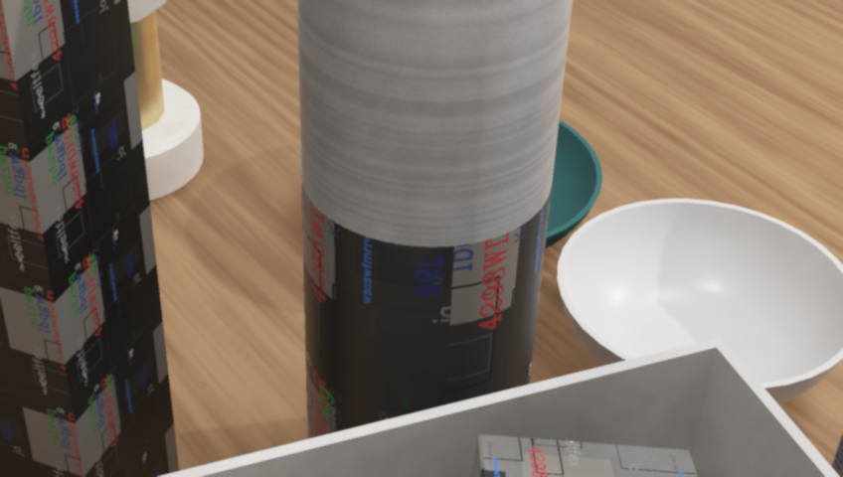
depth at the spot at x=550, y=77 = 410 millimetres.
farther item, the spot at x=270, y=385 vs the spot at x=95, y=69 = The spot at x=270, y=385.
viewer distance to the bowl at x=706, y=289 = 647 millimetres.
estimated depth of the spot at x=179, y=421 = 574 millimetres.
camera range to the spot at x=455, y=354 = 455 millimetres.
